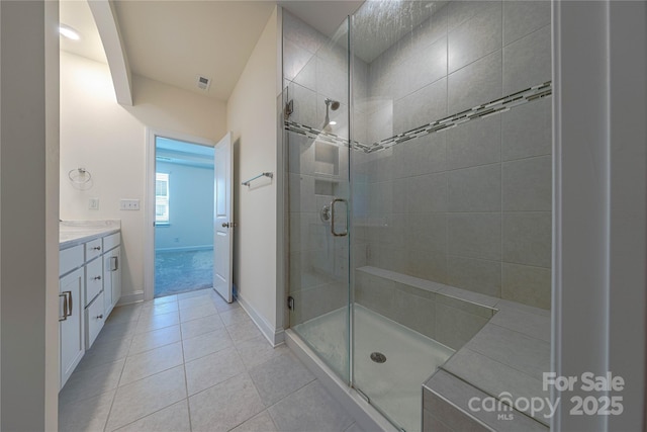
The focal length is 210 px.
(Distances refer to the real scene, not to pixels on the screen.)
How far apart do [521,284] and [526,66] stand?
1.25 metres

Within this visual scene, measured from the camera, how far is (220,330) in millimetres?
1729

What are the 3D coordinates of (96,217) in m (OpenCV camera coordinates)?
(-2.25, 0.01, 2.08)

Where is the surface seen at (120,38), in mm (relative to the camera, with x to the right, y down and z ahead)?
(-1710, -1493, 1770)

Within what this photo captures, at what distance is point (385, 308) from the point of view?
5.56ft

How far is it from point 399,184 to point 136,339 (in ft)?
7.82

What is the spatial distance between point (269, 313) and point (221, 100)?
106 inches

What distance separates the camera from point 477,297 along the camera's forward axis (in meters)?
1.32

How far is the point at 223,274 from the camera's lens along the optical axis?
2.39 m

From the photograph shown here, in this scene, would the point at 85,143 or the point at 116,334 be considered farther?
the point at 85,143

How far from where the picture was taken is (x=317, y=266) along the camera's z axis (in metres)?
1.58

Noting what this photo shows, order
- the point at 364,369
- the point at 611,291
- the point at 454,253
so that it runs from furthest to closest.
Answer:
the point at 454,253
the point at 364,369
the point at 611,291

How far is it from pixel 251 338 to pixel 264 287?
376mm

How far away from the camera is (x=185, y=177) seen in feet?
19.6

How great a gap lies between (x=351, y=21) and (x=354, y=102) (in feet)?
1.65

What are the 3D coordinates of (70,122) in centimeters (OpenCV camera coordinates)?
(-238, -87, 197)

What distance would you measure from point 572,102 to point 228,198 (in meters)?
2.45

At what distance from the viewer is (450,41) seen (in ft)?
4.94

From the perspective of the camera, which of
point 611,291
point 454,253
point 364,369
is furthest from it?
point 454,253

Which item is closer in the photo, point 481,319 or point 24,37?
point 24,37

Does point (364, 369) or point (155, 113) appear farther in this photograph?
point (155, 113)

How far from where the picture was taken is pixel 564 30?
0.31m

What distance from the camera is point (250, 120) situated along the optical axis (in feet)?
6.66
